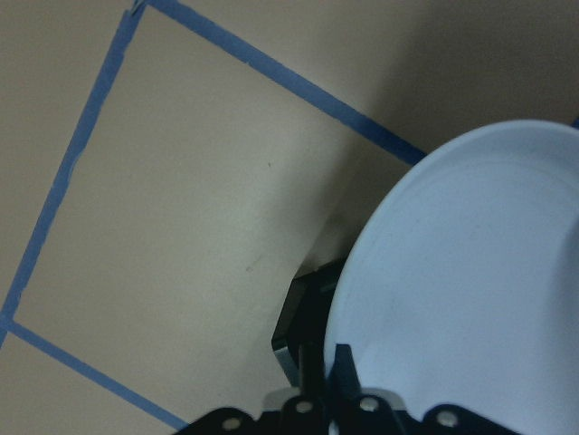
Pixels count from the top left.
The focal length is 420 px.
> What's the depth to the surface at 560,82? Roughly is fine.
approximately 8 inches
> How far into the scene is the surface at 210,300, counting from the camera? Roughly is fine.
approximately 10 inches
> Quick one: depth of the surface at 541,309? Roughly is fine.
approximately 8 inches
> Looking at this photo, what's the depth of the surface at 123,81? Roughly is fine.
approximately 9 inches
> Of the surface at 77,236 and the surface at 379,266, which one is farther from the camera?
the surface at 77,236
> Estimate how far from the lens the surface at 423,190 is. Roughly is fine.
approximately 7 inches
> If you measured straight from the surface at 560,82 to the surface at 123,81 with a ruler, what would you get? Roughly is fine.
approximately 9 inches
